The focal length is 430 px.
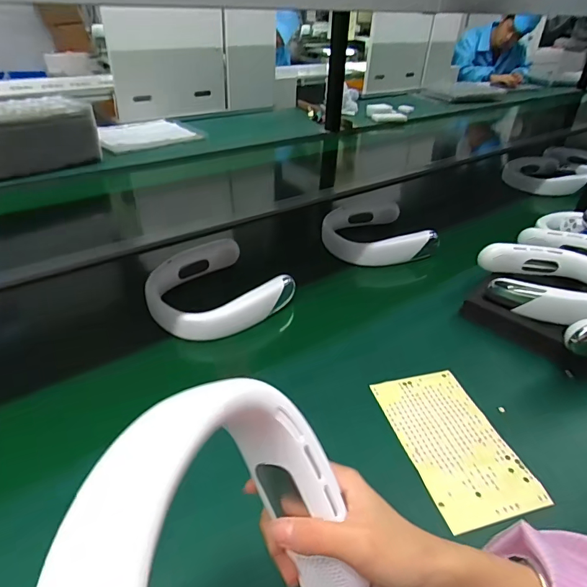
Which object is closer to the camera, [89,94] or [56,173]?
[56,173]

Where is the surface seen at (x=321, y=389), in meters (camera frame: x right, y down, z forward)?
(0.062, 0.212, 0.941)

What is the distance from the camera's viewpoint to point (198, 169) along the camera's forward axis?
1845mm

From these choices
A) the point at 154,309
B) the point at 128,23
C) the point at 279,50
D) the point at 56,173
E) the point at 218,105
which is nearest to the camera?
the point at 154,309

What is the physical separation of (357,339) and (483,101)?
1768 mm

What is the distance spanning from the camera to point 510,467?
17.97 inches

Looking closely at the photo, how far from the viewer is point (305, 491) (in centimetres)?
25.7

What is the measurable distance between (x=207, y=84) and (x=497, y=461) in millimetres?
1590

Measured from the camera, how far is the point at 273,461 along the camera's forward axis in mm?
252

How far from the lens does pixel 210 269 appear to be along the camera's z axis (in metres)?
0.755

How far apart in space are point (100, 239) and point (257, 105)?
2.828 feet

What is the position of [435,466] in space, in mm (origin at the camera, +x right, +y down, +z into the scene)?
(152, 185, 458)

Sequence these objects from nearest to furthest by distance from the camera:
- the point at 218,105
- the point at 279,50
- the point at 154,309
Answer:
1. the point at 154,309
2. the point at 218,105
3. the point at 279,50

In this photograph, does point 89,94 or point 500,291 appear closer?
point 500,291

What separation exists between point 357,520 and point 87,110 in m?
1.224

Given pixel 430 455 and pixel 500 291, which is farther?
pixel 500 291

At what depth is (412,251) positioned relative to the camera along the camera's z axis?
2.605 feet

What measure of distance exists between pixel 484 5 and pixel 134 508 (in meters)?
0.622

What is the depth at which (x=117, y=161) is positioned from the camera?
1234mm

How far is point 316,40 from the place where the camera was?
2.430 meters

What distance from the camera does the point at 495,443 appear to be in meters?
0.483

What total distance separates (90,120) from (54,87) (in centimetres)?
49.9

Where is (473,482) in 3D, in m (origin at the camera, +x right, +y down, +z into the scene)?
(0.186, 0.195, 0.443)
